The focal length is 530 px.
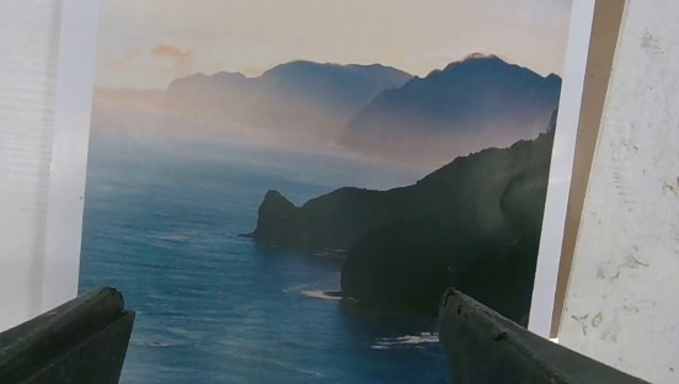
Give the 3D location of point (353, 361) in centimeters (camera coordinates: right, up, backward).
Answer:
(0.8, -9.8, -30.2)

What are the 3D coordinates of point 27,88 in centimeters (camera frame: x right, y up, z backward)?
(-15.2, 5.1, -25.2)

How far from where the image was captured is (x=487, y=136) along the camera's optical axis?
1.072 ft

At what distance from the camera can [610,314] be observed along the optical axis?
0.36 m

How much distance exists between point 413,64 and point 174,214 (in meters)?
0.16

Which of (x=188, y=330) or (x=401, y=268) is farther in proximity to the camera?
(x=401, y=268)

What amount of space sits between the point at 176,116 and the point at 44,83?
65mm

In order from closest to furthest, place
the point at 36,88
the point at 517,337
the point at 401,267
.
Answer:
the point at 517,337 → the point at 36,88 → the point at 401,267

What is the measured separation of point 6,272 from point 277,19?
0.19 metres

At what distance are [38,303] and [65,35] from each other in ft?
0.44

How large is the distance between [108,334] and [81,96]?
172 millimetres

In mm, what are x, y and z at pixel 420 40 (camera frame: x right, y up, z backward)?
(45, 85, -313)

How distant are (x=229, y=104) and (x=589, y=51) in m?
0.23

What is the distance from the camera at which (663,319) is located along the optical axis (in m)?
0.38

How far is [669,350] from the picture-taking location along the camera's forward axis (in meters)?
0.38

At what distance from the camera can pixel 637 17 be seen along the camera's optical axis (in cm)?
36.2

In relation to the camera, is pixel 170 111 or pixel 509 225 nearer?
pixel 170 111

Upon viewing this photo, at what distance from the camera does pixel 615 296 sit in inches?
14.31

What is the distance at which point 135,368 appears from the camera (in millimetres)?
266

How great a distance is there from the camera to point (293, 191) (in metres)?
0.29

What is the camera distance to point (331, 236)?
0.976 feet

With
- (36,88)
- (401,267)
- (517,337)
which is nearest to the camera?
(517,337)

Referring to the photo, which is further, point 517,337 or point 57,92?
point 57,92
